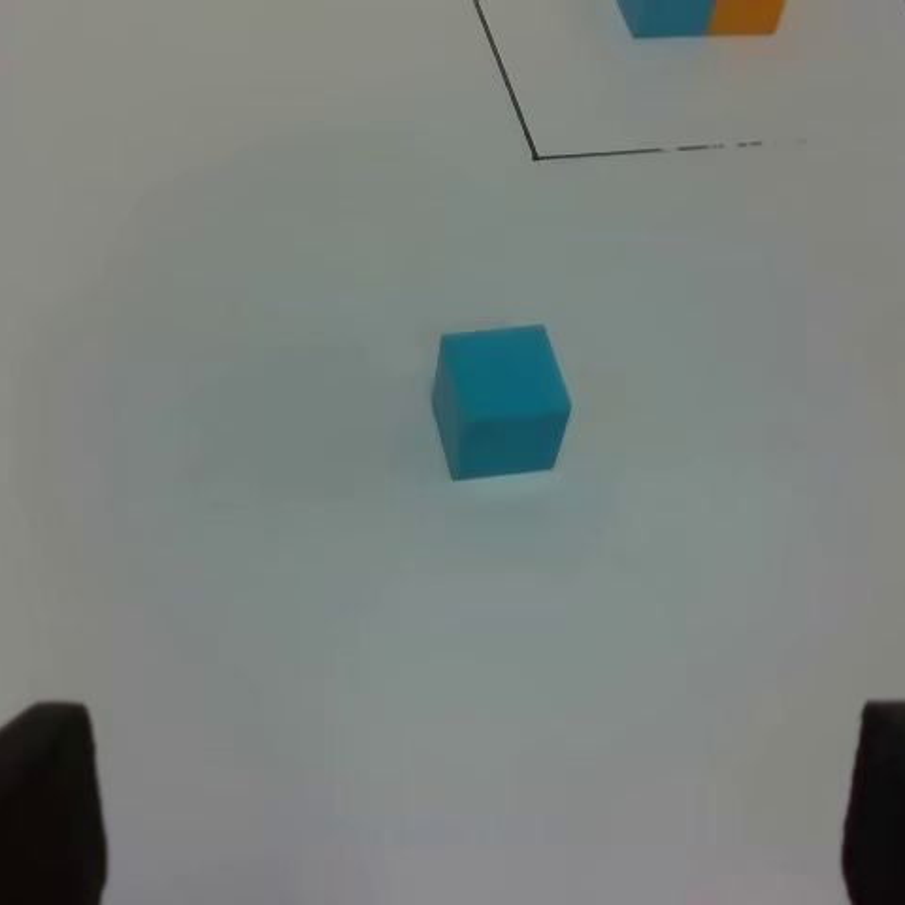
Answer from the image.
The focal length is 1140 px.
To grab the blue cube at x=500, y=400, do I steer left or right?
Right
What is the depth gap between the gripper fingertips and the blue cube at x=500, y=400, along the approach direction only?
Approx. 24.2 cm
